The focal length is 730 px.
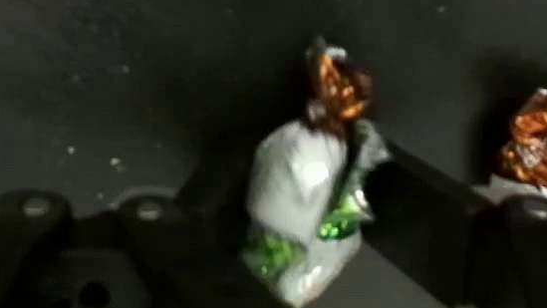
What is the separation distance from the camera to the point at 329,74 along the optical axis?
0.15m

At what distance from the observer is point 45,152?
6.30 inches

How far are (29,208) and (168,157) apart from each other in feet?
0.17

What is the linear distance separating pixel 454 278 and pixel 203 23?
0.240 feet

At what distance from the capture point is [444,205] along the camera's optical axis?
0.13 metres

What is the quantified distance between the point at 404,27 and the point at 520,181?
42 millimetres

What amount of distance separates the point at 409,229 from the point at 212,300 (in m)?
0.04

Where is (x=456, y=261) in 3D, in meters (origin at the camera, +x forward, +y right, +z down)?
(0.108, 0.025, 0.015)

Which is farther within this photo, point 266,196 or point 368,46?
point 368,46

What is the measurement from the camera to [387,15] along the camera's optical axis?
15.5 centimetres

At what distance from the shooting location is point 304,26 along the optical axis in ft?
0.50

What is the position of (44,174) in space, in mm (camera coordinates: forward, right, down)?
(163, -52, 5)

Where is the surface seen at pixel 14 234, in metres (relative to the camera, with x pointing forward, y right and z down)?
(0.109, -0.040, 0.013)

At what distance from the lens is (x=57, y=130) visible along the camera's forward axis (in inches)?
6.19

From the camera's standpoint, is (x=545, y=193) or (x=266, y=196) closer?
(x=266, y=196)

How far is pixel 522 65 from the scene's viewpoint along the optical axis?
16.7 centimetres

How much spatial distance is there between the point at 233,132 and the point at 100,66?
3.4 cm

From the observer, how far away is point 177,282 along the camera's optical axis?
0.11 meters

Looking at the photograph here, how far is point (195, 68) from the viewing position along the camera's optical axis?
0.15m

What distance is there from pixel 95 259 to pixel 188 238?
1.5cm
